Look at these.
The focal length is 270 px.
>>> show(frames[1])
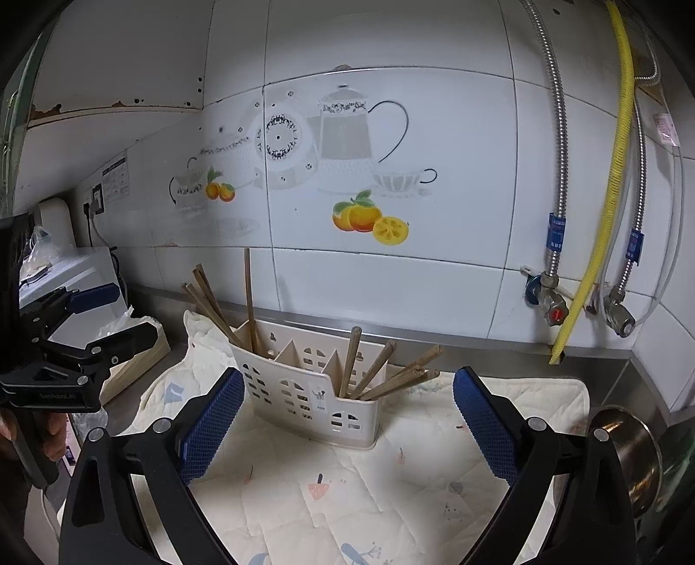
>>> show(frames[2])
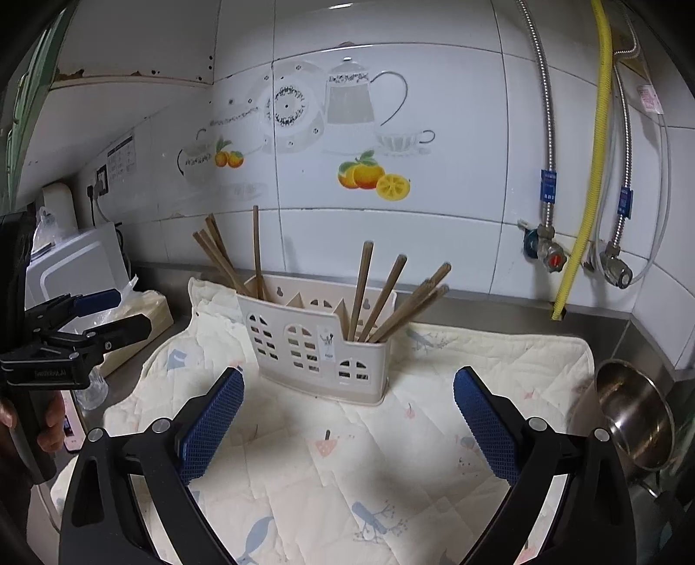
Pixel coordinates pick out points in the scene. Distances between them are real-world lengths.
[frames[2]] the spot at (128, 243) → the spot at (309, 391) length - 66 centimetres.
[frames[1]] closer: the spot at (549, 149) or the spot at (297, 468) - The spot at (549, 149).
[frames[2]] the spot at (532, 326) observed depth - 34 centimetres.
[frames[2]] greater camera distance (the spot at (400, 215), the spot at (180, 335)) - The spot at (180, 335).
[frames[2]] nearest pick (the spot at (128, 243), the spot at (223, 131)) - The spot at (223, 131).
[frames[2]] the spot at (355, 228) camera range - 38 centimetres.
